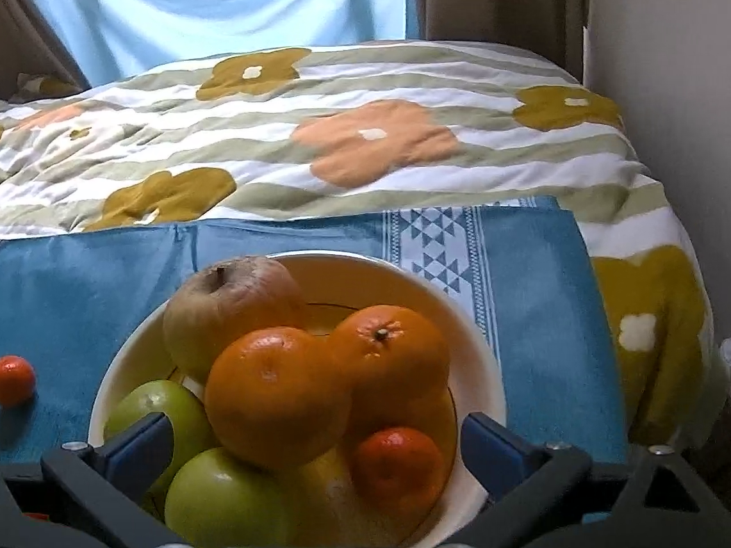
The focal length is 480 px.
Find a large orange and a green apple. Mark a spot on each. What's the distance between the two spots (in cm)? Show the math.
Large orange: at (276, 395), depth ≈ 17.2 cm
Green apple: at (219, 502), depth ≈ 16.4 cm
Difference across the image ≈ 4.5 cm
Depth difference = 17.2 − 16.4 = 0.8 cm
Straight-line distance = √(difference across the image² + depth difference²) = √(4.5² + 0.8²) = 4.6 cm
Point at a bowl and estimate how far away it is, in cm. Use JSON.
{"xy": [340, 283], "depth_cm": 28.0}
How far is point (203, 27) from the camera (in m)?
1.383
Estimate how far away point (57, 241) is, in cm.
40.6
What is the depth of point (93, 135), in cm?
100.5
